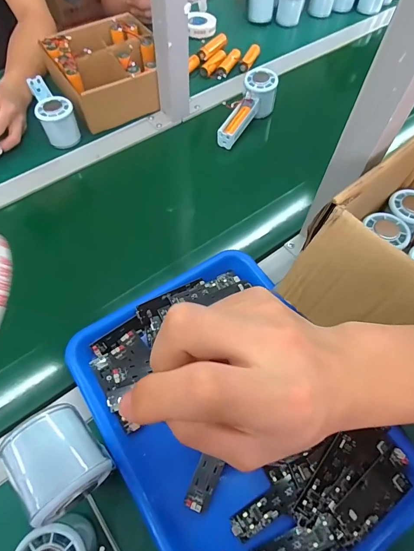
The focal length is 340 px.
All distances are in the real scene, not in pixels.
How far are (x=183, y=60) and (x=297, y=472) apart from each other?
57.6 cm

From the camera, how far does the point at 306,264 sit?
0.325 m

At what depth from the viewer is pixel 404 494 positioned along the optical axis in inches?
12.62

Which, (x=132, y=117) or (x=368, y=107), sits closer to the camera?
(x=368, y=107)

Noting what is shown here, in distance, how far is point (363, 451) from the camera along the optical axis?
332 mm

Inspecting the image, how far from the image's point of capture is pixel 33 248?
123.4cm

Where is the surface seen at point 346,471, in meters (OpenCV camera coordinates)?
(0.133, 0.187, 0.322)

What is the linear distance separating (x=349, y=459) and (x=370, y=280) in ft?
0.578

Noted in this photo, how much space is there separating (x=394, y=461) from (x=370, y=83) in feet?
1.153

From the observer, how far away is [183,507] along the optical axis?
0.314 m

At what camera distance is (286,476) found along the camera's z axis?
33.2 cm

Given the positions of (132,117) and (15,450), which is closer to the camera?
(15,450)

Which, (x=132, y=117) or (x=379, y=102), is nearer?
(x=379, y=102)

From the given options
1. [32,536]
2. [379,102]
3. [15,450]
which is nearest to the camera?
[15,450]

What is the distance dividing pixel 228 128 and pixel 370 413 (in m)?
0.513

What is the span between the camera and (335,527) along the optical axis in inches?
11.99

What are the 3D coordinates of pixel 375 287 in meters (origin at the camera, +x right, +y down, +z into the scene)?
(0.142, 0.011, 0.291)

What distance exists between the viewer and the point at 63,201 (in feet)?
3.536

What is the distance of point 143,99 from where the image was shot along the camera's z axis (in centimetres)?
59.9

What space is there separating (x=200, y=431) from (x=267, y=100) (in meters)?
0.603

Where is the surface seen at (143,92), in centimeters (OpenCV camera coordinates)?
(-10.8, -31.1, 59.1)

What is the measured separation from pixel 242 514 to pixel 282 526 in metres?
0.037

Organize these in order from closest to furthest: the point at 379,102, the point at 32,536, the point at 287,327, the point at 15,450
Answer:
the point at 287,327 → the point at 15,450 → the point at 32,536 → the point at 379,102
